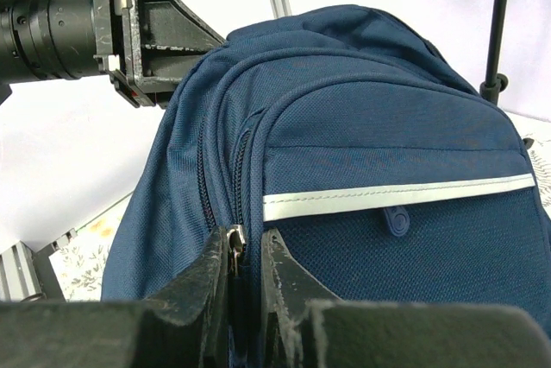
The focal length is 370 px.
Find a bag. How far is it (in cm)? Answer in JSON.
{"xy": [331, 141], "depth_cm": 15.7}
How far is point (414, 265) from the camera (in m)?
0.159
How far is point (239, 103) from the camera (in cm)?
16.4
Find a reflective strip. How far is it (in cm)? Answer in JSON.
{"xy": [285, 206], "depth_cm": 13.5}
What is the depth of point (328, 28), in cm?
21.7
